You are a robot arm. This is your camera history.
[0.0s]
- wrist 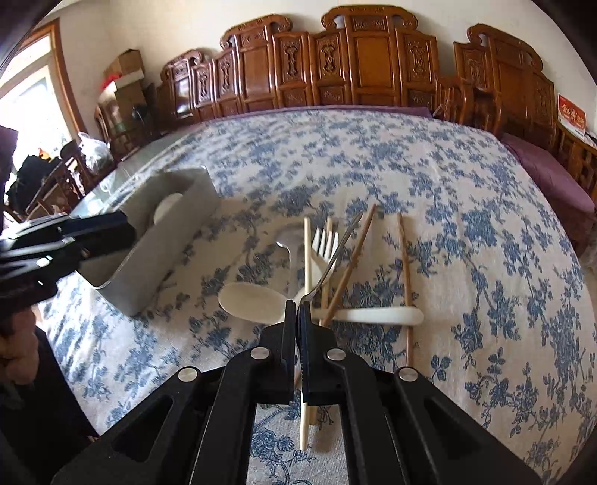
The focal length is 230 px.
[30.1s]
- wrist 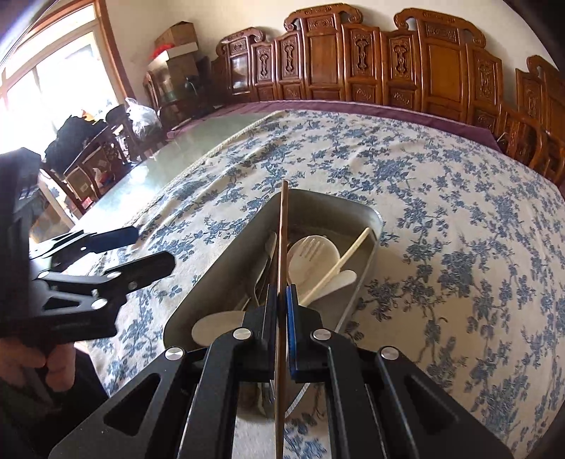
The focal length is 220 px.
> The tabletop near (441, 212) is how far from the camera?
24.1 cm
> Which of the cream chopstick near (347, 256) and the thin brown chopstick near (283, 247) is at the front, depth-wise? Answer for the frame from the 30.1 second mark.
The thin brown chopstick
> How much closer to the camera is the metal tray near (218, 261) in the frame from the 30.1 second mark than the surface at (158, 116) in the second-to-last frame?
133.5 cm
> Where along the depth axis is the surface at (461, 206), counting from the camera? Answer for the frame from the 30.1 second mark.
23.9 cm
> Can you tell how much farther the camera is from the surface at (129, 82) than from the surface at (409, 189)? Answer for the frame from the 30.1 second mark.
96.9 cm
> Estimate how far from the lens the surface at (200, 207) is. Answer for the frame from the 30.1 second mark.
35.4 cm
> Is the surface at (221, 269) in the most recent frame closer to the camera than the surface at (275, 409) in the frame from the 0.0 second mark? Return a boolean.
False
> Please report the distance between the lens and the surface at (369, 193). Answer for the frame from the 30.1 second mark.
29.2 cm
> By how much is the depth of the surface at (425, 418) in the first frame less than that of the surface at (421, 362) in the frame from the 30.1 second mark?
9.3 cm
